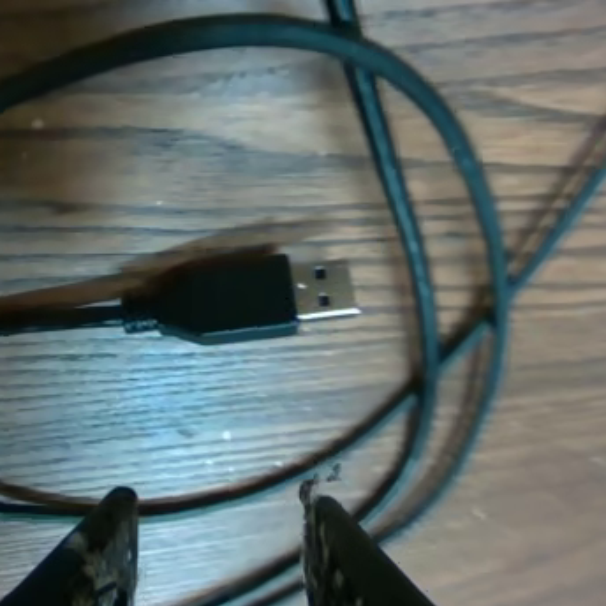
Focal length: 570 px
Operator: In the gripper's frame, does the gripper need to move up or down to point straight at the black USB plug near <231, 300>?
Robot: Up.
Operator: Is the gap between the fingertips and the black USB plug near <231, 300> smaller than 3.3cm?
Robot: No.
